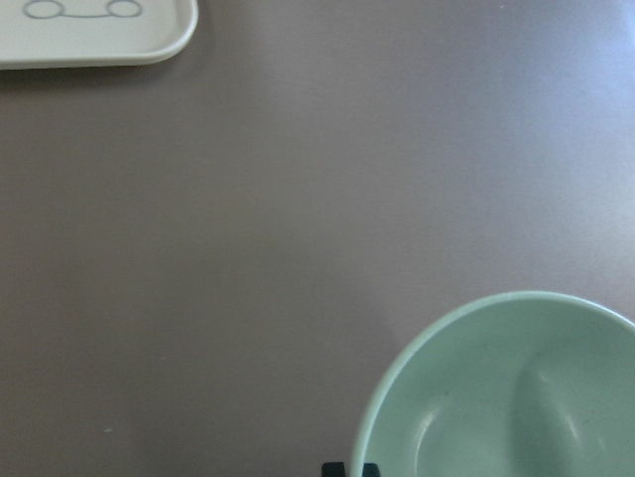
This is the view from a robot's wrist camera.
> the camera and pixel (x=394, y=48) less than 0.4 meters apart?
Yep.
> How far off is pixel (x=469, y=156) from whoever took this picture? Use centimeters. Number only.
30.7
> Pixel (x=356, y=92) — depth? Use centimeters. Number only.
29.4
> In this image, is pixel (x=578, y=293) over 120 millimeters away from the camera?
Yep.
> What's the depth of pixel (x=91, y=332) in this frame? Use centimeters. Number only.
21.5
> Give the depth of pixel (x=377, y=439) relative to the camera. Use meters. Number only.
0.186
